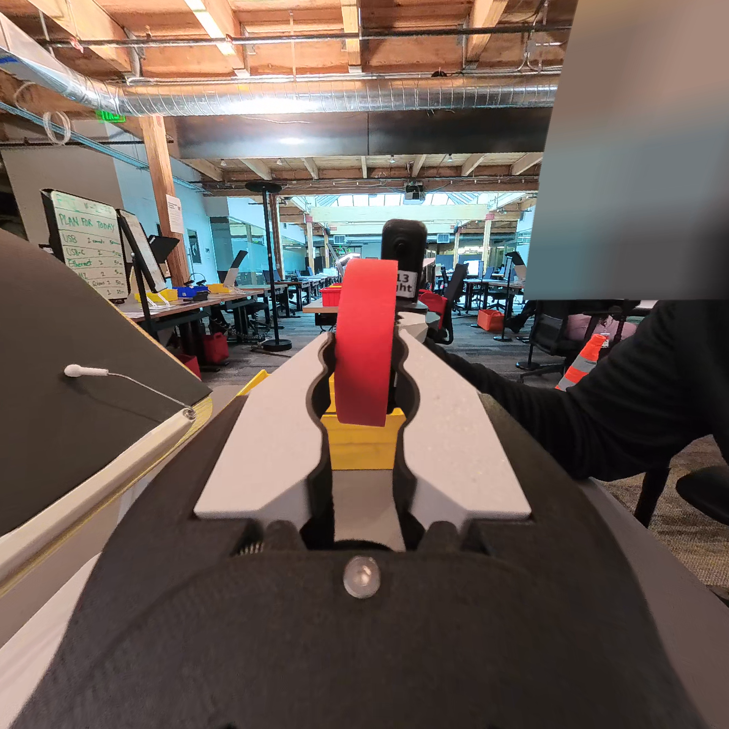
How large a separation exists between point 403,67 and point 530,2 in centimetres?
128.9

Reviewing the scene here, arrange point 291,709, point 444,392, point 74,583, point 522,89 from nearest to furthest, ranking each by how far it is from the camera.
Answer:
point 291,709
point 444,392
point 74,583
point 522,89

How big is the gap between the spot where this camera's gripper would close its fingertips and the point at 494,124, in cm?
481.5

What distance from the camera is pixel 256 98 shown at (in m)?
3.191

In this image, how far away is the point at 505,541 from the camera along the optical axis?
5.8 cm

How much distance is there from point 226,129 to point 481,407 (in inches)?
199.78

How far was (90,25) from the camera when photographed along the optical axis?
9.374ft

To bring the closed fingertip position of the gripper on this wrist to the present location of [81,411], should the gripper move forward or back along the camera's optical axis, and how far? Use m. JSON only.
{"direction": "forward", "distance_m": 0.075}

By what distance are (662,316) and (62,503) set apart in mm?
559

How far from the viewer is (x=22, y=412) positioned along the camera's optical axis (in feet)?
0.657

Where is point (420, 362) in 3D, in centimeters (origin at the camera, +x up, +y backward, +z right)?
(0.1, -10.8, 2.0)

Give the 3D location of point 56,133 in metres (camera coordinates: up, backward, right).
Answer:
(3.051, -4.032, -4.062)

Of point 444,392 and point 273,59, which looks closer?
point 444,392

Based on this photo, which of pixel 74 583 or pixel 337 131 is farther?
pixel 337 131

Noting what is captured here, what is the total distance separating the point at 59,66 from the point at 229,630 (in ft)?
15.539

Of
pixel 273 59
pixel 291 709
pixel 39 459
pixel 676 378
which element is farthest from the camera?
pixel 273 59

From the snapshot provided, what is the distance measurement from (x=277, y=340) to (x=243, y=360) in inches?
22.60

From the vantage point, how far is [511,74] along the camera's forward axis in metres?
3.141

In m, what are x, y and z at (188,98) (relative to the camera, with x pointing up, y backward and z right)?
(2.771, -3.191, -1.832)

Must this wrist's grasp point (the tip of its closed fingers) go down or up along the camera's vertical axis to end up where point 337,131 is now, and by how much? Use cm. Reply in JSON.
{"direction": "up", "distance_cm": 286.9}

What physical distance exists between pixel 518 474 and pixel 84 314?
1.250 ft

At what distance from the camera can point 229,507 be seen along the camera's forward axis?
0.063 metres

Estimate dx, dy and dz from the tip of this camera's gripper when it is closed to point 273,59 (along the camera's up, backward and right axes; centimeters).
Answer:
(341.0, -327.9, -101.6)

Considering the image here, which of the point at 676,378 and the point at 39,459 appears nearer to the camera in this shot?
the point at 39,459

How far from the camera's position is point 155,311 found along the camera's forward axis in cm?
214.6

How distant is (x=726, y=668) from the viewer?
0.782 ft

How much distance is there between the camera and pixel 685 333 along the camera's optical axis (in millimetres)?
325
